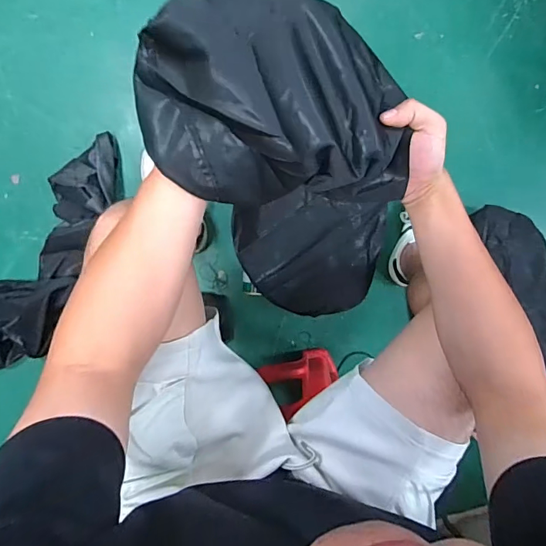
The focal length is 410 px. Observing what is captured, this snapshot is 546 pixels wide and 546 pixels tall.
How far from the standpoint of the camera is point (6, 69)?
0.96 meters

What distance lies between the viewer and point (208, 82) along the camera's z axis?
34.3 centimetres

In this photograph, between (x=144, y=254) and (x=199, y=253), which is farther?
(x=199, y=253)

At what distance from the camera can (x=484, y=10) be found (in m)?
0.94

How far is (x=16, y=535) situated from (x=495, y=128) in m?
1.12

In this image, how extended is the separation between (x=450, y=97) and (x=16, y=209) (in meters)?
1.07

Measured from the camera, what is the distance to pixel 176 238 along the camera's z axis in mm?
420

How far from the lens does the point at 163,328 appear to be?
44.5 cm

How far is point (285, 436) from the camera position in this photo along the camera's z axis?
618 millimetres

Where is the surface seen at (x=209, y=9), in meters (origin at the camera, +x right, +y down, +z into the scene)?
(-0.054, -0.222, 0.329)

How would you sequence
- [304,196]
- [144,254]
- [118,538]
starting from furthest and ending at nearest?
[304,196], [144,254], [118,538]

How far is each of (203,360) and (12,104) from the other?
0.82 metres

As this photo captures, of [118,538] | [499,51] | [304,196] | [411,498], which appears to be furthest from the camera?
[499,51]

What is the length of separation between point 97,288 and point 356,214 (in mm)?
465

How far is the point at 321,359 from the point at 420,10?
3.020ft

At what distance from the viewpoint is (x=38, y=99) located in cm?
96.8

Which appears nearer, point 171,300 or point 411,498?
point 171,300

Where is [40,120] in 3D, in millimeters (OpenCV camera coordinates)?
(-516, -349, 967)

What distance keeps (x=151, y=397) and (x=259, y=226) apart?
355 millimetres

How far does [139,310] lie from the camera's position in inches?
16.26

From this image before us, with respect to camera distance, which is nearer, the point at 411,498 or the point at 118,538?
the point at 118,538

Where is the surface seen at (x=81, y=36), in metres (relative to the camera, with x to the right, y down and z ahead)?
(-0.430, -0.539, 0.935)

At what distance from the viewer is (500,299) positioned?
0.39 m
